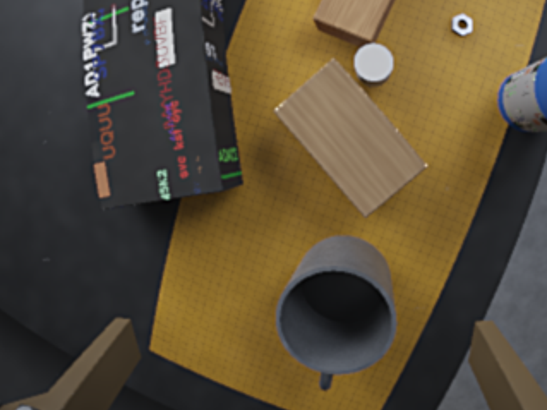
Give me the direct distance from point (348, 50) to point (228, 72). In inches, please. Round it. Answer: 4 inches
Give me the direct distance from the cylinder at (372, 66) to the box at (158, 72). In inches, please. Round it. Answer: 7 inches
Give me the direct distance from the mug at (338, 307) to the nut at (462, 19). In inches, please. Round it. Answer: 11 inches
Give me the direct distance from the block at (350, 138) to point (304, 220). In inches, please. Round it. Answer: 4 inches
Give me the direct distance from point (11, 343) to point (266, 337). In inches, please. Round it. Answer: 23 inches
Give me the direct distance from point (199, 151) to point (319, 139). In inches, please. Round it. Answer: 4 inches
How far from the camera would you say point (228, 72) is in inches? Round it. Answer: 13 inches
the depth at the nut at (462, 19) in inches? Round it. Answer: 11 inches
